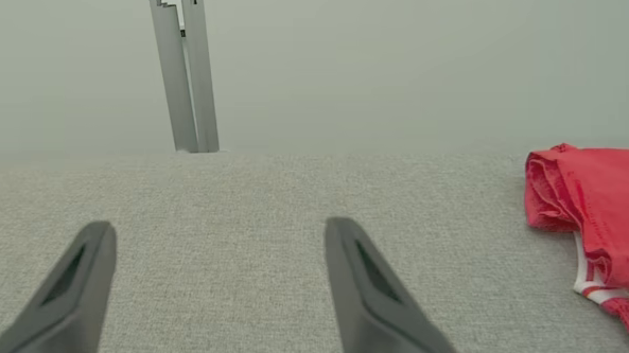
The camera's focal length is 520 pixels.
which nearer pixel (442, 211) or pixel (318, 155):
pixel (442, 211)
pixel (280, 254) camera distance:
34 cm
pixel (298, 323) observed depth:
28 cm
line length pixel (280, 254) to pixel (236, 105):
51 cm
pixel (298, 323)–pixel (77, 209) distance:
22 cm
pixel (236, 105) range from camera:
81 cm
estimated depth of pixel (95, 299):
9 cm
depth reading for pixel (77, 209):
39 cm
